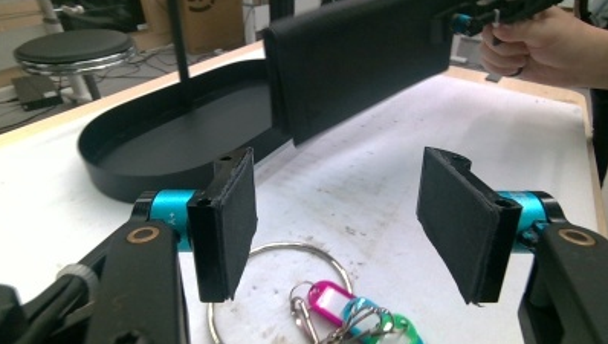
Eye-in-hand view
Pick the farther one: the point at (x=275, y=260) or the point at (x=468, y=272).
Answer:
the point at (x=275, y=260)
What's the as-the-crow-flies distance from the point at (x=275, y=260) to the point at (x=291, y=68)?
Answer:
13.7 cm
Determine whether the point at (x=414, y=14) is positioned at a distance of less than 10 cm from the camera. True or false?
Answer:
false
distance camera the point at (x=396, y=234)
Answer:
24.8 cm
Please report the distance between the lens and the point at (x=549, y=230).
Answer:
6.8 cm
Does the point at (x=291, y=68) appear deeper in the image than the point at (x=271, y=17)? True or false?
Answer:
false
Between the point at (x=396, y=234) and the point at (x=549, y=230), what's the distance?
Answer:
18.4 cm
distance the point at (x=468, y=272) and the point at (x=414, y=14)
Answer:
25.4 cm
